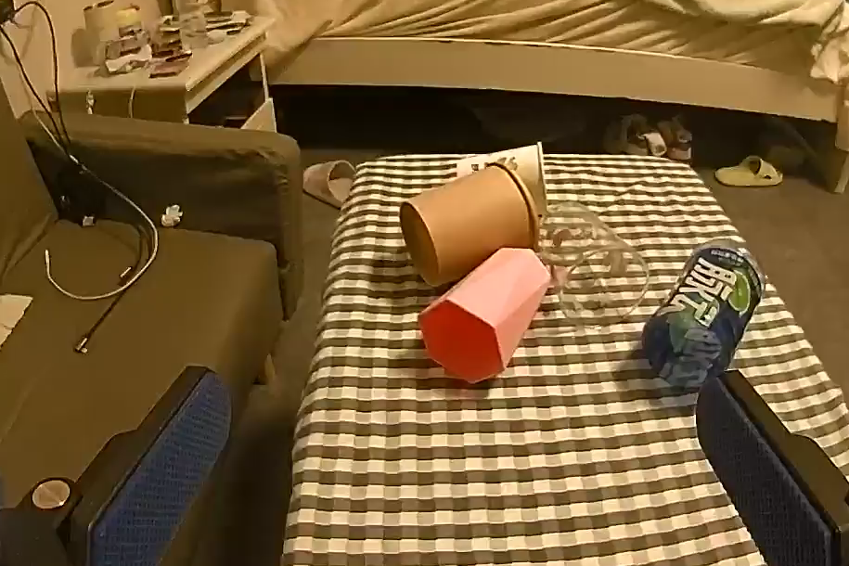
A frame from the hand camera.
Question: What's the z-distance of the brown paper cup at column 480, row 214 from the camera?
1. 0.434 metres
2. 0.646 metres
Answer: 1

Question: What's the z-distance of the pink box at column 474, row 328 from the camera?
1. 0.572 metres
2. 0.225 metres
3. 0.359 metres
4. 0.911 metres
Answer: 3

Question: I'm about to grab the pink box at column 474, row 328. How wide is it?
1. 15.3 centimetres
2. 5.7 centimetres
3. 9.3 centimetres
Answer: 2

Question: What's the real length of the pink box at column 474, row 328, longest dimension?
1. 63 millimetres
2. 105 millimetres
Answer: 2

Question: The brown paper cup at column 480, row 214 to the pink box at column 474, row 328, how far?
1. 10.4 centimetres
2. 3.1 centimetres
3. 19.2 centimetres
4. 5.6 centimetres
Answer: 1

